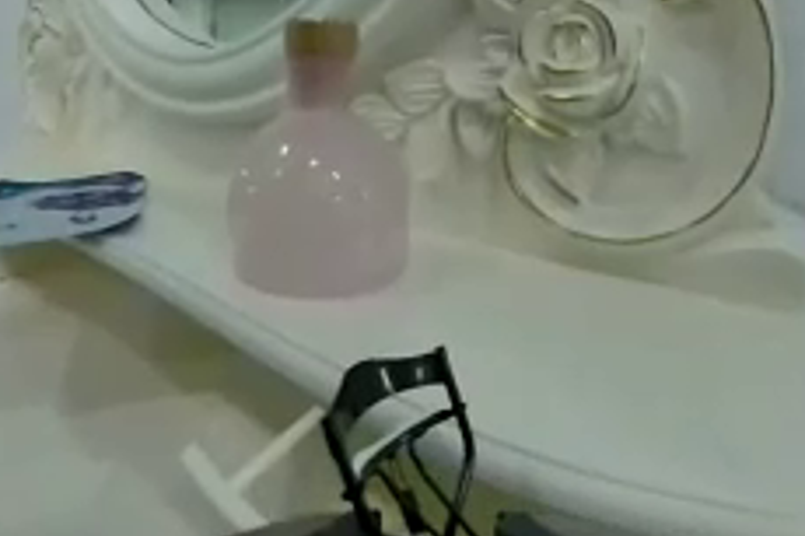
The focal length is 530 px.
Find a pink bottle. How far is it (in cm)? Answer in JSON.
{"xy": [316, 183], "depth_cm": 19.6}
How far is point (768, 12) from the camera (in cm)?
17.1
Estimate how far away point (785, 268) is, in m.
0.198
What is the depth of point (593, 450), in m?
0.132
